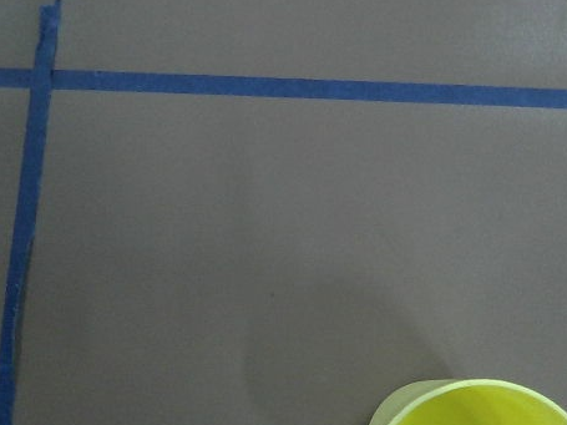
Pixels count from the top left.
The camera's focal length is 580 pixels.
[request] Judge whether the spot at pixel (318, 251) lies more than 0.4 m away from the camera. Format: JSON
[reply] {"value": false}
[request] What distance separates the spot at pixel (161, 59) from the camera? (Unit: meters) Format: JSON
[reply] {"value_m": 0.283}
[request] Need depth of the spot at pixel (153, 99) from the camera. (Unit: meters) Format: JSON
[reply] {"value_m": 0.280}
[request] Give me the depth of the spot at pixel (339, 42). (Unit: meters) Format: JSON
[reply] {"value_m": 0.281}
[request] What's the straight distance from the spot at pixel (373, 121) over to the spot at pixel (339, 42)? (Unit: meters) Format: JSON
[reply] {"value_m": 0.042}
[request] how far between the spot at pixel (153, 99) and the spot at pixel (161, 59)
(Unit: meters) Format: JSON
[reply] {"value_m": 0.020}
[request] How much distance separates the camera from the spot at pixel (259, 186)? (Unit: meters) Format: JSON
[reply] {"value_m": 0.271}
